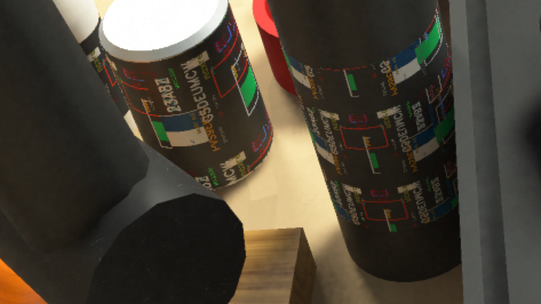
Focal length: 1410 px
* **the can @ (188,77) z-depth:** 0.755 m
* **the spot at (525,248) depth (from camera):** 0.724 m
* **nearer of the spot at (313,66) and the spot at (281,216):** the spot at (313,66)
